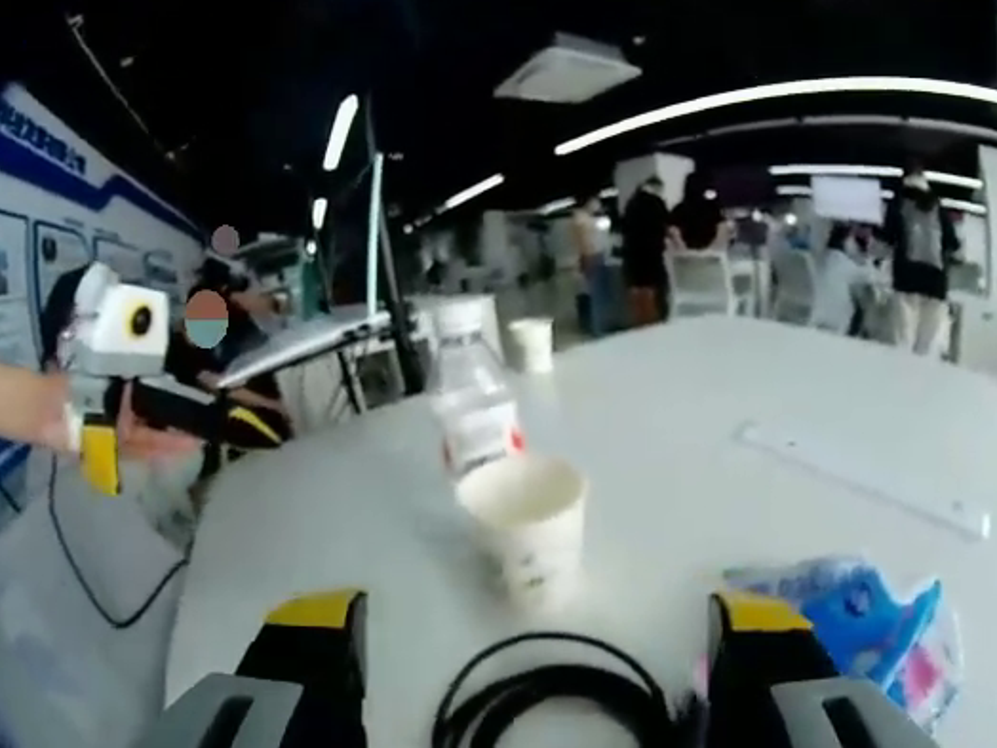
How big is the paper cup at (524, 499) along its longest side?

0.3 ft

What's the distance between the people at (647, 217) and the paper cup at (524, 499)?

11.1 ft

